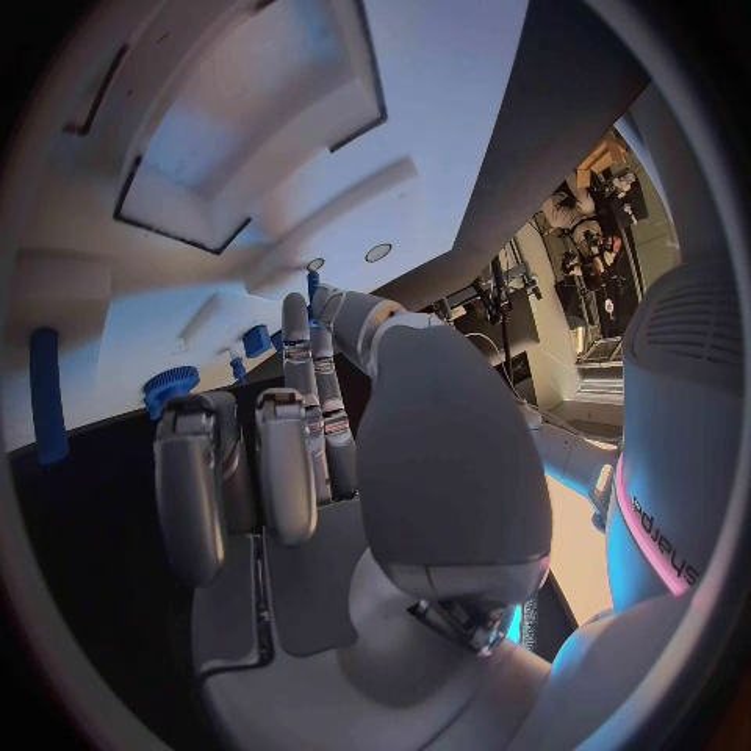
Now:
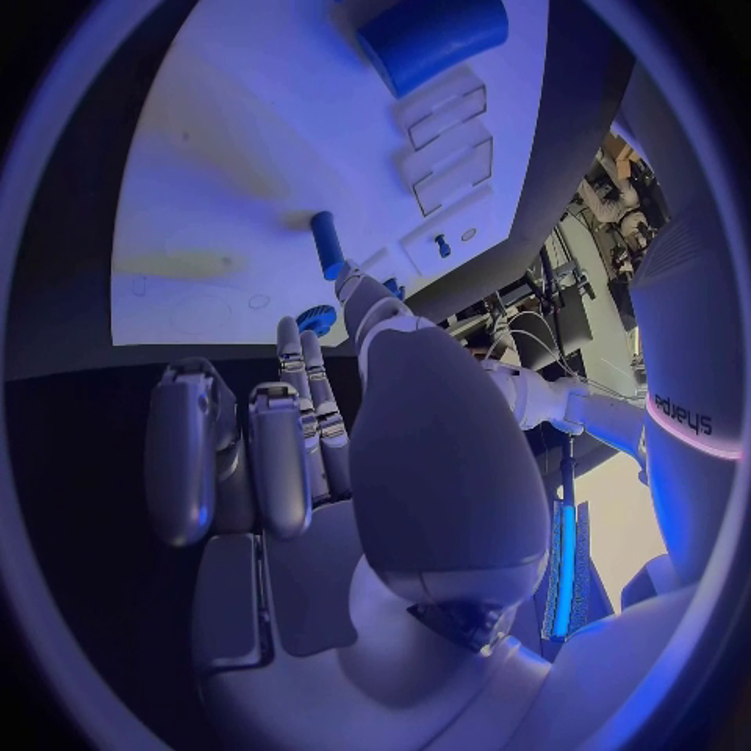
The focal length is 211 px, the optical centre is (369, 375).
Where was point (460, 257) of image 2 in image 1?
[376, 280]
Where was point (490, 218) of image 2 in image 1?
[420, 225]
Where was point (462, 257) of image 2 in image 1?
[379, 279]
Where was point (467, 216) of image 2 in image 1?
[366, 226]
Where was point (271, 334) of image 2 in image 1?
[127, 406]
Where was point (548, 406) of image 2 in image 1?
hidden
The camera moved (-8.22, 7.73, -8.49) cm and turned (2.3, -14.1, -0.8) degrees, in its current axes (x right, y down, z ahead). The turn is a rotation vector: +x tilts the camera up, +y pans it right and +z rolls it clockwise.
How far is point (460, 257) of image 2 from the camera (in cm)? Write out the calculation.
Match in image 1: (376, 280)
Lens distortion: too large to triangulate
Estimated depth ≈ 29.2 cm
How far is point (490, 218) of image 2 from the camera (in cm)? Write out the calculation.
Match in image 1: (420, 225)
Lens distortion: too large to triangulate
Estimated depth ≈ 21.7 cm
